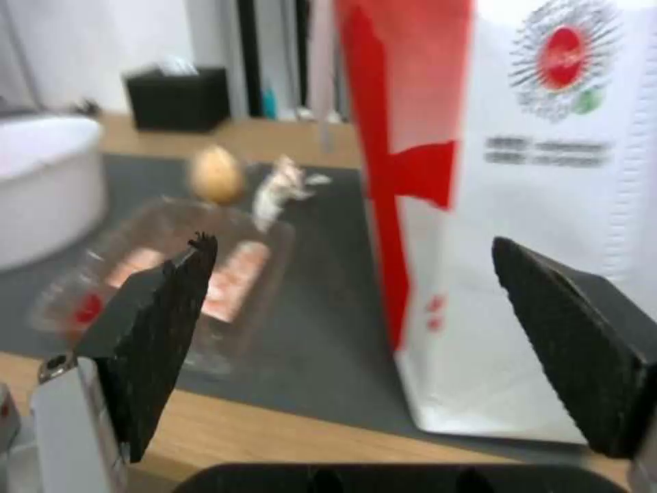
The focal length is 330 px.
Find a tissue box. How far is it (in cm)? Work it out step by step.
Location: (183, 103)
Edge pixels: (130, 99), (228, 99)
Apparent size = 228 - 130 = 98 px
True size ~ 22.7 cm
Distance from the camera = focal length * true size / apparent size = 330 * 22.7 / 98 = 76.4 cm
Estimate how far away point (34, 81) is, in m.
0.96
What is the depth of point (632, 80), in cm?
15.7
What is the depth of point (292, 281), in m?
0.38
